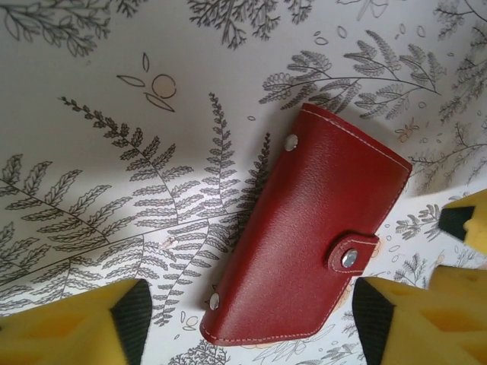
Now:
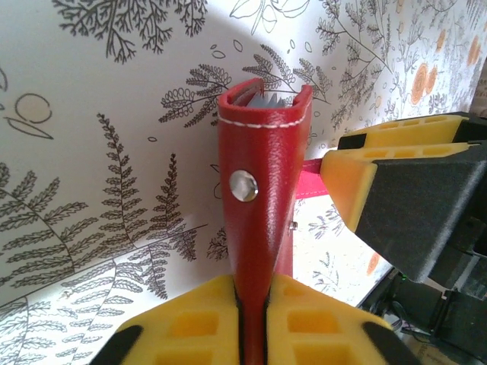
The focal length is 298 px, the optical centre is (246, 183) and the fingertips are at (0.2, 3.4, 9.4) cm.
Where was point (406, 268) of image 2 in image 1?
out of view
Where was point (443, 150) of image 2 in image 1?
out of view
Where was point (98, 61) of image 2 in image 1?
[215, 48]
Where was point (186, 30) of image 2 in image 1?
[293, 18]
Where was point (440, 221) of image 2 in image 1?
out of view
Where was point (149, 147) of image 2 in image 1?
[248, 125]
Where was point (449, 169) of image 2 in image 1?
out of view
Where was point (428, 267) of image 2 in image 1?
out of view
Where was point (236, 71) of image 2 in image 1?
[337, 58]
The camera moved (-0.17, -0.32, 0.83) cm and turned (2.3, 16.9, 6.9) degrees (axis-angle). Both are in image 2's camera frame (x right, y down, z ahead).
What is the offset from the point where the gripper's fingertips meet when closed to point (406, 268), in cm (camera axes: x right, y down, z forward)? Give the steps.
Match in image 1: out of view, so can't triangulate
Estimated depth ≈ 12.9 cm
Right of the camera = (x − centre x) × depth ÷ focal length = (406 − 246) × 12.9 ÷ 298 = 6.9 cm
Down from the camera = (y − centre y) × depth ÷ focal length = (268 − 183) × 12.9 ÷ 298 = 3.7 cm
From the fingertips = (right, down, depth) − fingertips = (6.9, 3.7, 12.9) − (0.2, 3.4, 9.4) = (6.7, 0.3, 3.5) cm
Would closing now pinch that exact spot? no
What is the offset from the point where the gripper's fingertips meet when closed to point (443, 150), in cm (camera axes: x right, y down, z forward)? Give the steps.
Match in image 1: out of view, so can't triangulate
Estimated depth ≈ 11.7 cm
Right of the camera ≈ 7.9 cm
Down from the camera ≈ -1.3 cm
From the fingertips = (right, down, depth) − fingertips = (7.9, -1.3, 11.7) − (0.2, 3.4, 9.4) = (7.7, -4.7, 2.3) cm
Would closing now pinch that exact spot? no
